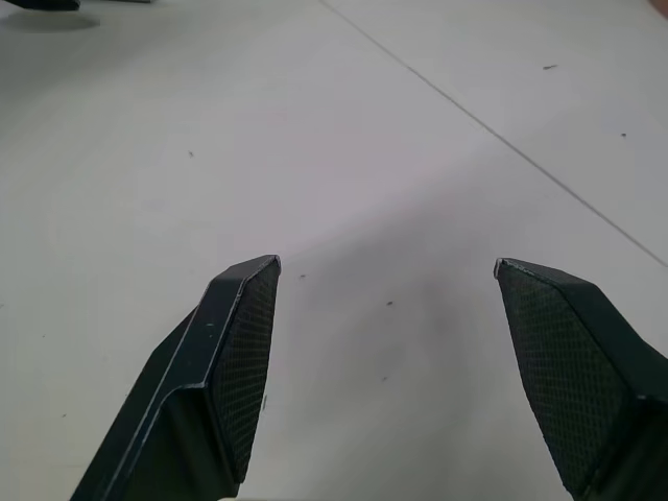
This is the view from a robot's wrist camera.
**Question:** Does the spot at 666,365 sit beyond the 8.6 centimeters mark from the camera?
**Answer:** No

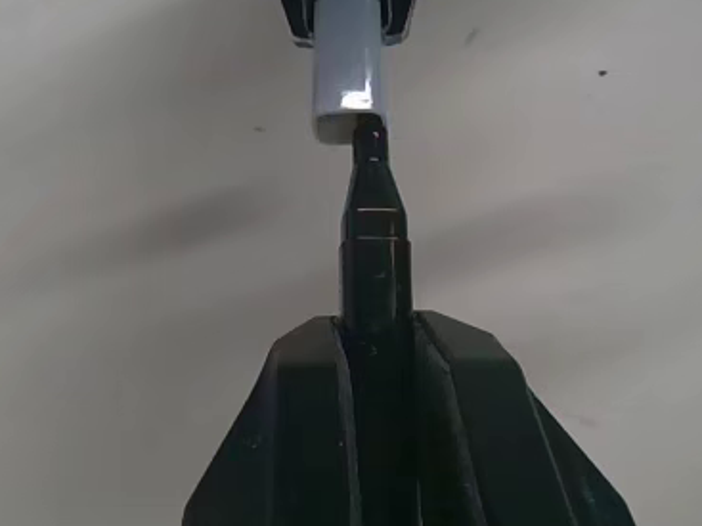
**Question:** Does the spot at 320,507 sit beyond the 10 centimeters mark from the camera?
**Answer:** No

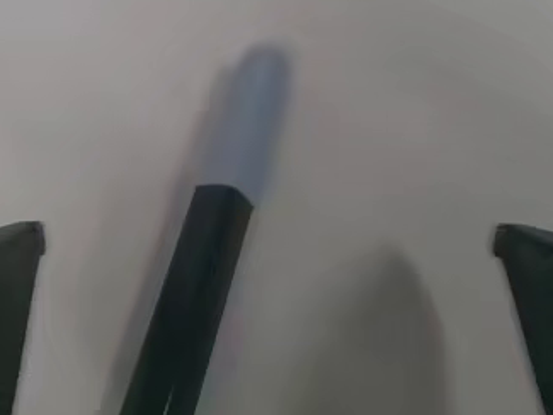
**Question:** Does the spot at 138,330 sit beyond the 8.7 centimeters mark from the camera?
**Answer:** Yes

